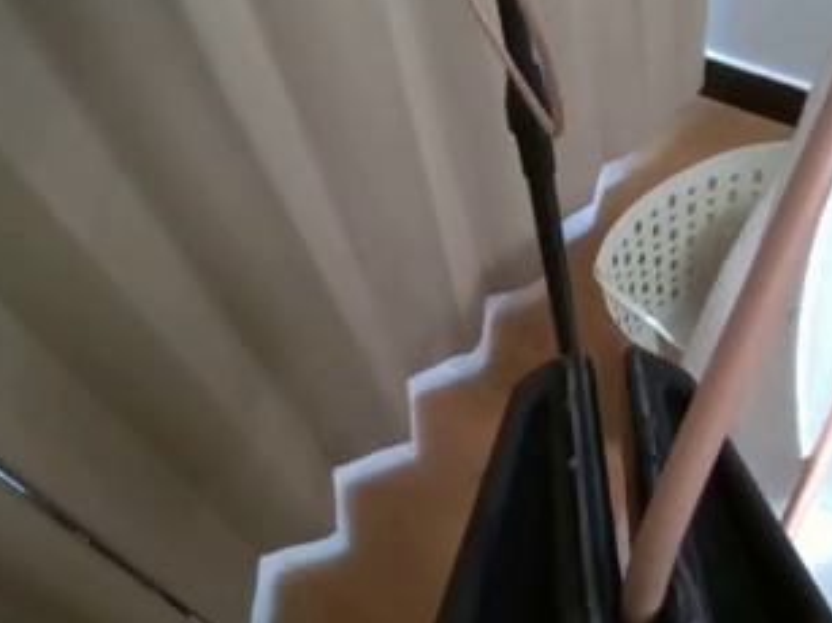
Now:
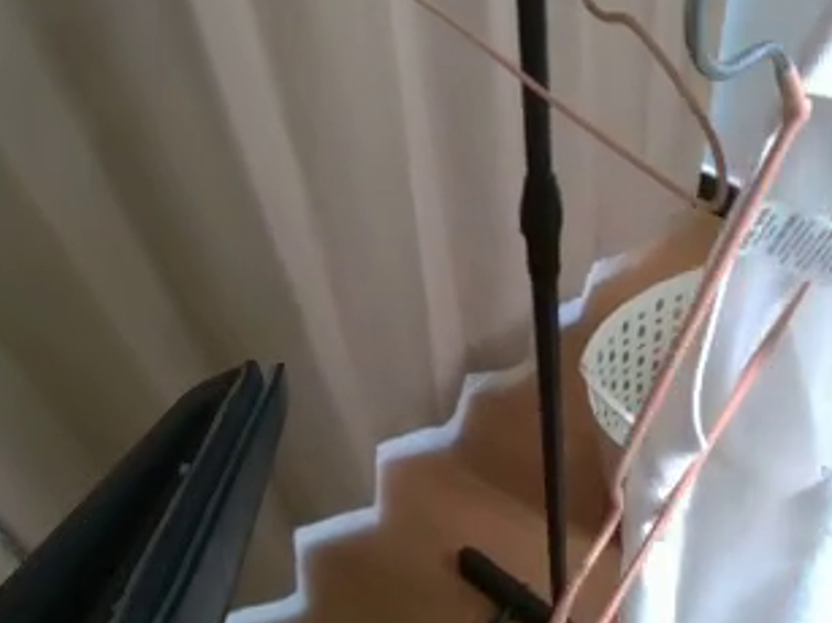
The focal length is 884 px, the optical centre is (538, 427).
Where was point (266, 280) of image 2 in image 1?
[267, 217]
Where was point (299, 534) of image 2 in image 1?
[336, 473]
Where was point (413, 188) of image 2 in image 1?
[405, 105]
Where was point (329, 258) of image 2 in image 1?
[328, 189]
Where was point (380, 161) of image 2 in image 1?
[367, 80]
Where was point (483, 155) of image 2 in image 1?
[475, 63]
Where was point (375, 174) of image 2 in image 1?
[364, 95]
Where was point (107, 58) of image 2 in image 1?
out of view
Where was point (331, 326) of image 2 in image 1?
[340, 259]
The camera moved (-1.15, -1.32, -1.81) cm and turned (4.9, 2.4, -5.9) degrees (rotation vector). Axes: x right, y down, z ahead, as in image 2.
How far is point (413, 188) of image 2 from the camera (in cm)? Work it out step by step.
Match in image 1: (405, 105)
Lens distortion: small
Corrected for the turn = (405, 105) rotated by (-4.9, -2.4, 5.9) degrees = (400, 173)
Disparity in y = 173 − 188 = -15 px
Pixels from centre = 173 − 427 = -254 px
Depth = (focal length × move down − pixels from centre × move ahead) / disparity = (884 × (-1.32) − (-254) × (-1.81)) / (-15) = (-1166.88 − 459.74) / (-15) = -1626.62 / (-15) = 108.4 cm
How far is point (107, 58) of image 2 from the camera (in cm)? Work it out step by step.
Match in image 1: out of view, so can't triangulate
Estimated depth ≈ 70.6 cm
